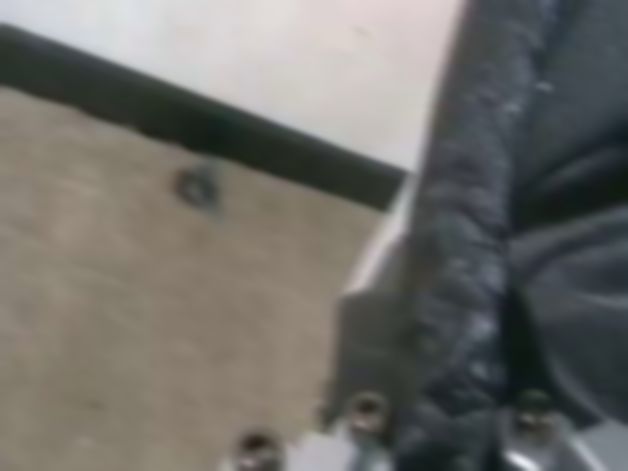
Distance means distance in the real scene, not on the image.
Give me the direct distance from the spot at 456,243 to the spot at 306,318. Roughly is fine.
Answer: 48 centimeters
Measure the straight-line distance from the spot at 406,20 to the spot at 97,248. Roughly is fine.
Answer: 30 centimeters
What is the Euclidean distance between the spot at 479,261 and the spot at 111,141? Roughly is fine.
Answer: 51 centimeters
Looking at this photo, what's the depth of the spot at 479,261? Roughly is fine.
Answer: 10 centimeters
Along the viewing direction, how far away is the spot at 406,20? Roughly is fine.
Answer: 47 centimeters
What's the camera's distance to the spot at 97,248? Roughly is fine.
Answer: 52 centimeters
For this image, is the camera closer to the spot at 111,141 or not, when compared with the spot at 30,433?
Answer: No
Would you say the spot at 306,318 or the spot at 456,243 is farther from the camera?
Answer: The spot at 306,318
